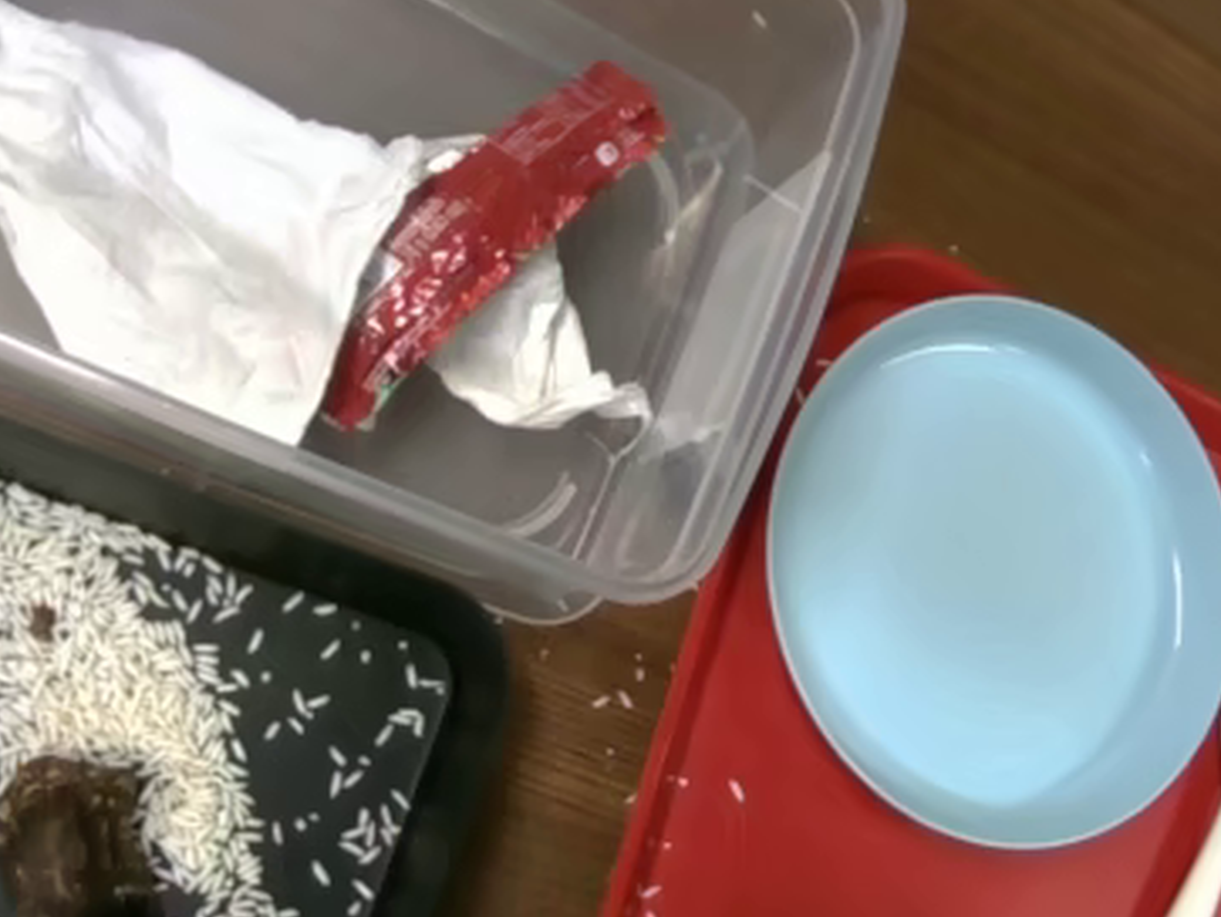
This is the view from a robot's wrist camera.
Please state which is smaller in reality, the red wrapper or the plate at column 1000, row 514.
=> the red wrapper
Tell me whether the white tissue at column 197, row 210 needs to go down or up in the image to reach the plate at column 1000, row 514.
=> down
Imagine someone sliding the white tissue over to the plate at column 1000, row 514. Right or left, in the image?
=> right
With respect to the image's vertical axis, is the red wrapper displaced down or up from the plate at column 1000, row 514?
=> up
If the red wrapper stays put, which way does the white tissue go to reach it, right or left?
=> right
